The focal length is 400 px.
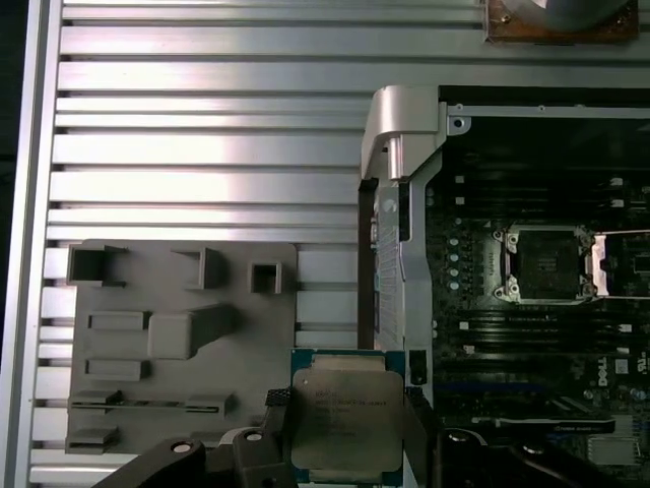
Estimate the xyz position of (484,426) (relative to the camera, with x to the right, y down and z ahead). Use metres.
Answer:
(0.126, 0.139, 0.311)

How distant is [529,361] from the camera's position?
373 mm

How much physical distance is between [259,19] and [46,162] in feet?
0.89

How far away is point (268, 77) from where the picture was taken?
1.390ft

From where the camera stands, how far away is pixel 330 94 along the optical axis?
42.1 cm

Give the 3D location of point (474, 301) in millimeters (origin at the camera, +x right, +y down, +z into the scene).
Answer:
(143, 50, 379)

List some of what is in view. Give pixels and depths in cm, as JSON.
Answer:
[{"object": "grey parts fixture", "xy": [172, 334], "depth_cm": 25.7}, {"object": "cpu", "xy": [349, 416], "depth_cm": 15.1}]

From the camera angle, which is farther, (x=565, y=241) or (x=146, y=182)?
(x=146, y=182)

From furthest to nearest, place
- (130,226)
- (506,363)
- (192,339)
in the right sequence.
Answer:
1. (130,226)
2. (506,363)
3. (192,339)

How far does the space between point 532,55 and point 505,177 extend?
0.15 meters

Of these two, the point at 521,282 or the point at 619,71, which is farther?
the point at 619,71

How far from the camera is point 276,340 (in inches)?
15.55

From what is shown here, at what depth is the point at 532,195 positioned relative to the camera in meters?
0.39

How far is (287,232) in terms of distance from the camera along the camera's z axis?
16.12 inches

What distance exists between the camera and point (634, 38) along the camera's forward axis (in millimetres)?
415

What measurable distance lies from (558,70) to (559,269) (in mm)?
213

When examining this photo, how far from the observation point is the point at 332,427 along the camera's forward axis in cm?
15.2

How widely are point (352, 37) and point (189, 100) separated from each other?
186mm
